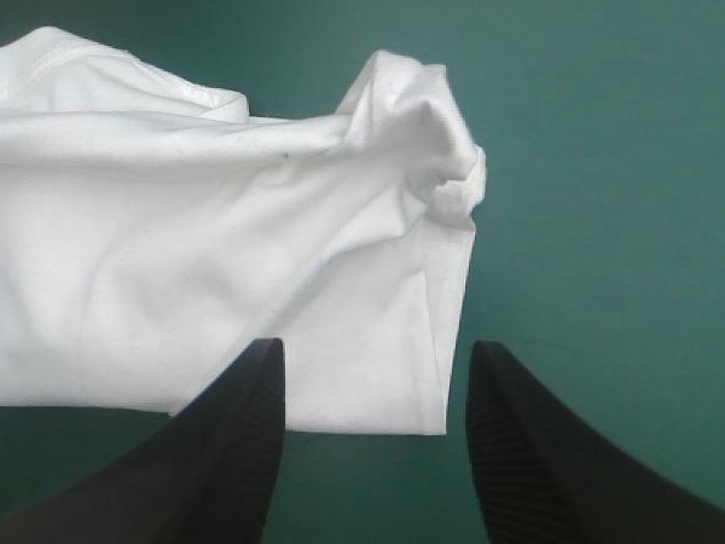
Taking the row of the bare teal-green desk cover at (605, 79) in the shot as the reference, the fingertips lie below it.
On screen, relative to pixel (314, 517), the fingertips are higher.
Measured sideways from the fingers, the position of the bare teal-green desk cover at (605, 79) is 102 mm to the right.
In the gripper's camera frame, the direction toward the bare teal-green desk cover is up.
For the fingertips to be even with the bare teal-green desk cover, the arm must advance 166 mm.
